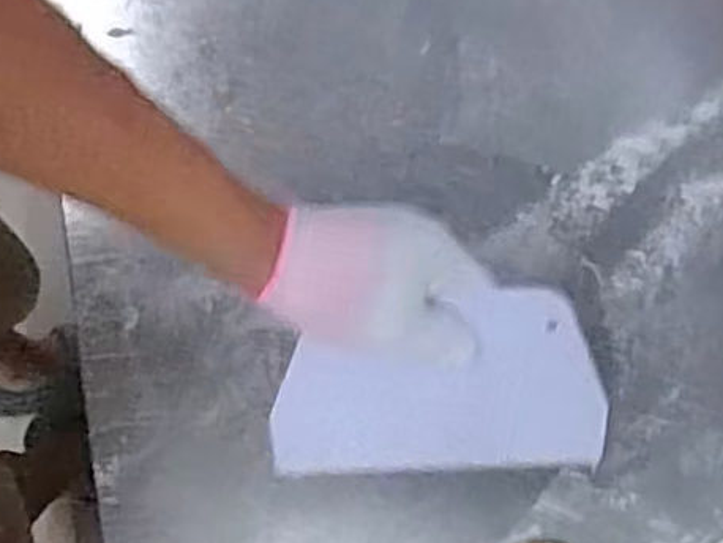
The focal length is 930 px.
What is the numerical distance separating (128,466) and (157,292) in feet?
0.365

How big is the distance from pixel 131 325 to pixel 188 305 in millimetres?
38

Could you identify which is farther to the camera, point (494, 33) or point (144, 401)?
point (494, 33)

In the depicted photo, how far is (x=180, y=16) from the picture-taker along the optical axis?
0.656 m

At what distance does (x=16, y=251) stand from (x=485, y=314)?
0.556 meters

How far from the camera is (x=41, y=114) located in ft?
1.344

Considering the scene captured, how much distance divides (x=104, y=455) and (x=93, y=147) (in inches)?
9.39

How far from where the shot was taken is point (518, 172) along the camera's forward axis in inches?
24.58

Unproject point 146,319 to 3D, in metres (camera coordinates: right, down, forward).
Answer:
(-0.138, 0.031, 0.602)

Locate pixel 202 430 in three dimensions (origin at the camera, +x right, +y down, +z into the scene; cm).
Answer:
(-10.0, 10.1, 59.0)

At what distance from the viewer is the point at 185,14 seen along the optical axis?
2.154 ft

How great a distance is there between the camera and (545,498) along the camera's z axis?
0.572m

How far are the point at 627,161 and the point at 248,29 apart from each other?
274mm

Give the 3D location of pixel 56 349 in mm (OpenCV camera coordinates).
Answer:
(-421, 109, 1295)

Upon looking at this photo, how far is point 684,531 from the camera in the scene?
568mm

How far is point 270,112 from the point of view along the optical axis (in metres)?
0.643

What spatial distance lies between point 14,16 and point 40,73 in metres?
0.025

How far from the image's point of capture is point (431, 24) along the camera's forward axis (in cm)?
65.8

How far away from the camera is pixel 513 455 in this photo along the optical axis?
21.37 inches
